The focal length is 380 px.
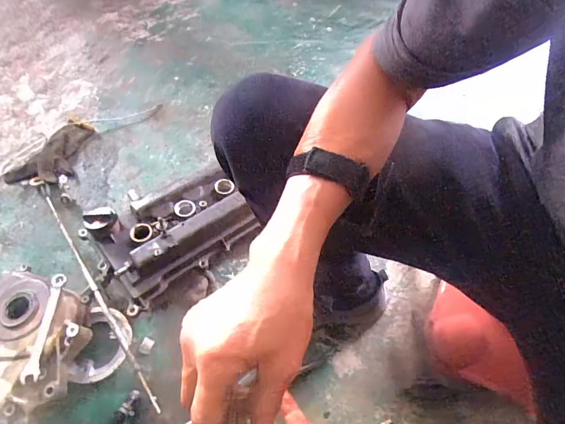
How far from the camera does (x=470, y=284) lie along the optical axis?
42.6 cm

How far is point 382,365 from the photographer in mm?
651

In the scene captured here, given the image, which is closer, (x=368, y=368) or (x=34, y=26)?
(x=368, y=368)

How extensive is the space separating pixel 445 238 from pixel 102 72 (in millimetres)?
933

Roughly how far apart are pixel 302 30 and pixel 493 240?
91.0 cm

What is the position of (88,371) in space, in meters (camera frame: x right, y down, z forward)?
(-0.310, 0.254, 0.610)

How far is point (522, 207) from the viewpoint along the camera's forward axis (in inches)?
15.72

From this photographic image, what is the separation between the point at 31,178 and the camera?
0.803 meters

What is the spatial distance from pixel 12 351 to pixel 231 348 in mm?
526

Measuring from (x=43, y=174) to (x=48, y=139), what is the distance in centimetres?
8.9

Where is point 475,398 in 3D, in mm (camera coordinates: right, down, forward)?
(306, 296, 608)

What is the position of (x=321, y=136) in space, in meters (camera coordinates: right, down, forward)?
(0.032, -0.062, 0.316)

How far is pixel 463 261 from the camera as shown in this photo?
425mm

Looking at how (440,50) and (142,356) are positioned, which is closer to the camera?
(440,50)

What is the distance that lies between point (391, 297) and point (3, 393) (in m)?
0.630

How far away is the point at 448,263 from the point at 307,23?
93.6cm

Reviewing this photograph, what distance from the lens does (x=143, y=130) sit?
2.922 ft

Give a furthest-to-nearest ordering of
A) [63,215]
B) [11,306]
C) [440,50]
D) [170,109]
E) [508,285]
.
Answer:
[170,109] → [63,215] → [11,306] → [508,285] → [440,50]

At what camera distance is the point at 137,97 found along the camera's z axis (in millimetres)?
954

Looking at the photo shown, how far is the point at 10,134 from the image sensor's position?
2.876 ft

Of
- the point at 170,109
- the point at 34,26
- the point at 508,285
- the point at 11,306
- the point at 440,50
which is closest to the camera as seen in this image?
the point at 440,50

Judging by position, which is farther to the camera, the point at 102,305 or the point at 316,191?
the point at 102,305

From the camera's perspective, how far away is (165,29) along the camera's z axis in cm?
107.8
